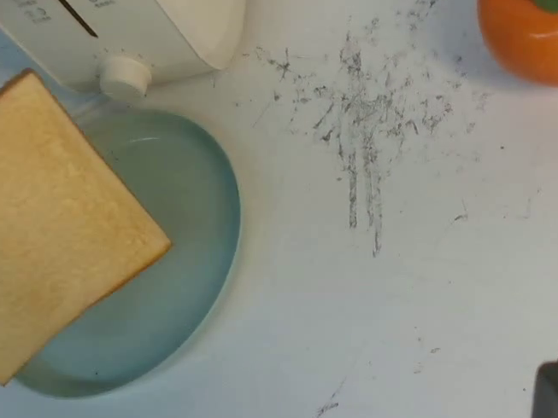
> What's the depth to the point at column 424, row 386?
14.7 in
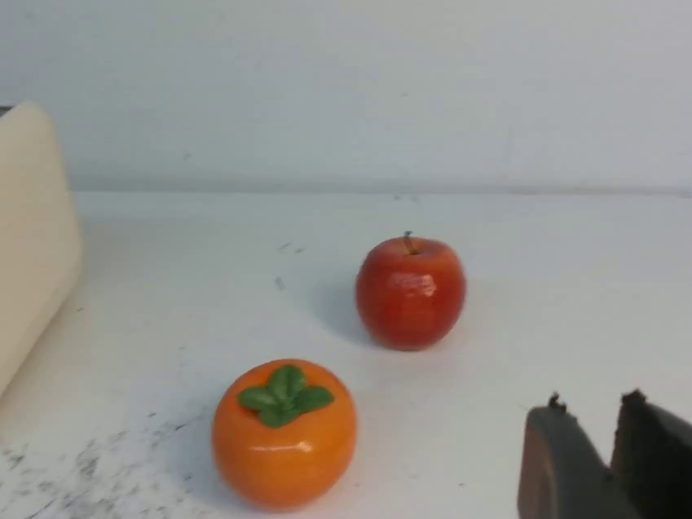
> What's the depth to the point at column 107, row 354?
21.5 in
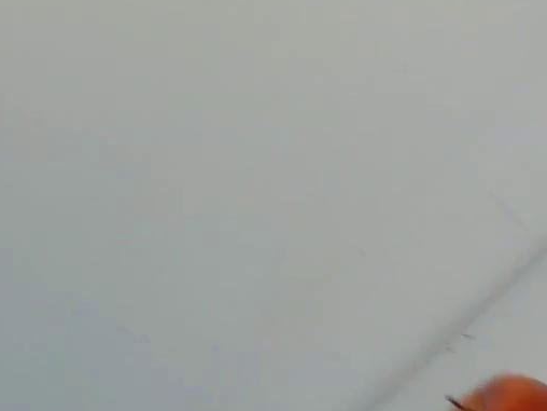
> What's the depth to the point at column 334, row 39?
29.6 in
